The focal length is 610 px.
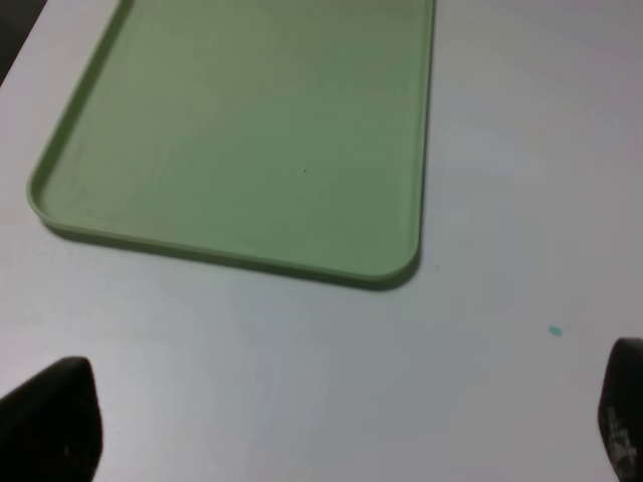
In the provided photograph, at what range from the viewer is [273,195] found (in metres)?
0.43

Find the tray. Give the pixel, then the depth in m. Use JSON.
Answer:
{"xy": [252, 132], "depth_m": 0.465}

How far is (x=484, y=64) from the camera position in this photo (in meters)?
0.54

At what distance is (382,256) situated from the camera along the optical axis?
0.41m

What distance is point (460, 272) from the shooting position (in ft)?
1.37

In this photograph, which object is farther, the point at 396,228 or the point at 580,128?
the point at 580,128

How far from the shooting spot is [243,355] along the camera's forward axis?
0.37 metres

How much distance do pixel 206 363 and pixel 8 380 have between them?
110mm

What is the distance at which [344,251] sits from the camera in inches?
16.25

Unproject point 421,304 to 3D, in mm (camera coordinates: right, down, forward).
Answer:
(62, 39, 400)

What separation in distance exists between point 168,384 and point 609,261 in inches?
12.16

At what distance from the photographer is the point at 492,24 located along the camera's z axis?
0.57m

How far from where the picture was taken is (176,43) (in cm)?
50.9

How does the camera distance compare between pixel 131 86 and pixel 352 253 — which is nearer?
pixel 352 253

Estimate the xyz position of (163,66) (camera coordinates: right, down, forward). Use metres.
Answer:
(-0.131, -0.143, 0.493)

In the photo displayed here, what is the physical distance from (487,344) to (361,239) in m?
0.11

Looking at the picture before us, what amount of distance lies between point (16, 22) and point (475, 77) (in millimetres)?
400
